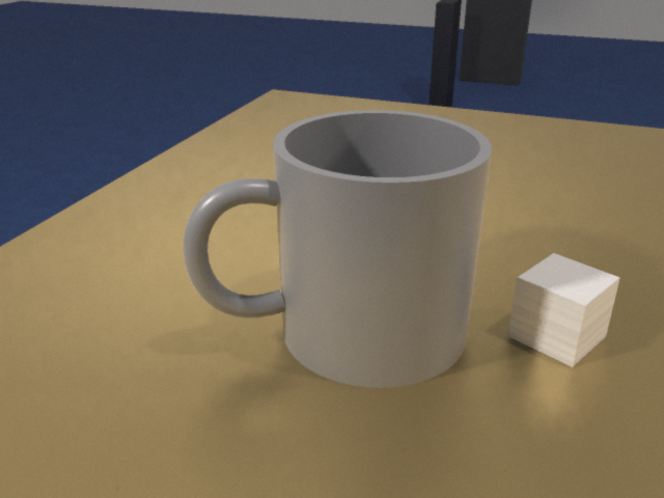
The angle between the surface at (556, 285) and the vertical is 89 degrees.
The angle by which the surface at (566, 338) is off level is 90 degrees.
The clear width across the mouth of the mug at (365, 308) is 78 mm.
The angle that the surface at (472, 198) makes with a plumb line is 1 degree.
